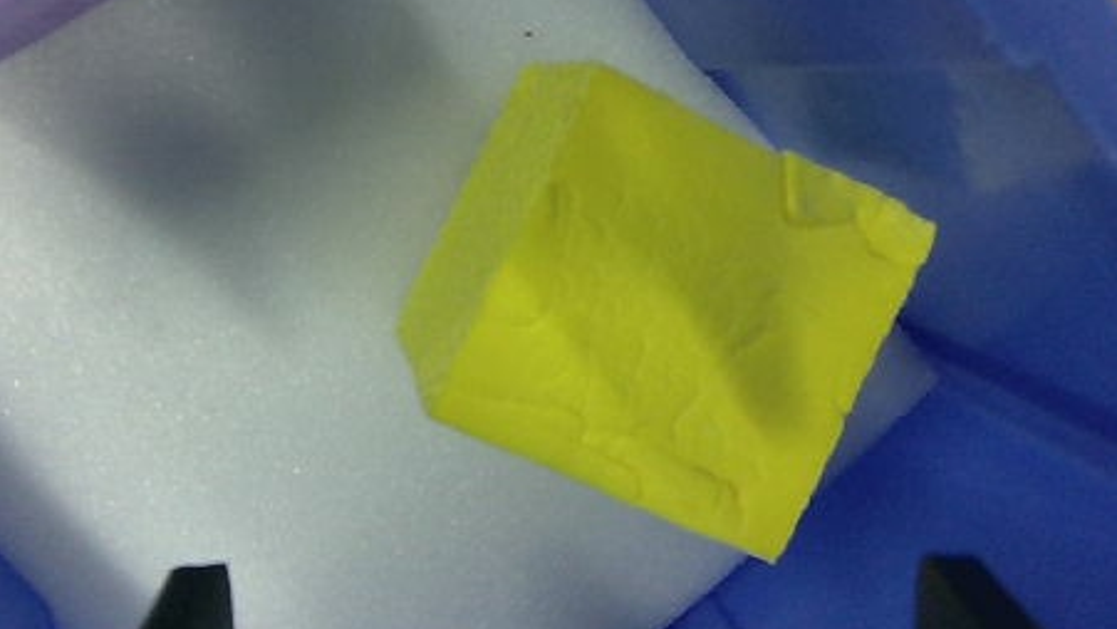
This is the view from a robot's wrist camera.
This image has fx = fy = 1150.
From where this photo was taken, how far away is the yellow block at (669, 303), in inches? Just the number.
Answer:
6.8
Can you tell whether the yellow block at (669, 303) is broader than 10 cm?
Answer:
no
